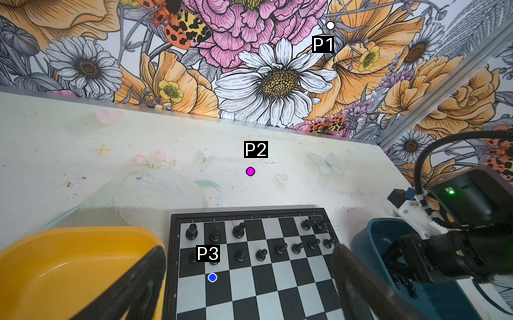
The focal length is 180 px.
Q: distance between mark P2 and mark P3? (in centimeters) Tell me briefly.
Around 22.6 cm, point to point.
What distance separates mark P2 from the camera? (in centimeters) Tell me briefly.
Estimated at 43.7 cm.
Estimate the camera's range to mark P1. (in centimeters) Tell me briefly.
42.1 cm or so.
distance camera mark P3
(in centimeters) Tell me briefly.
The camera is 25.9 cm from mark P3.
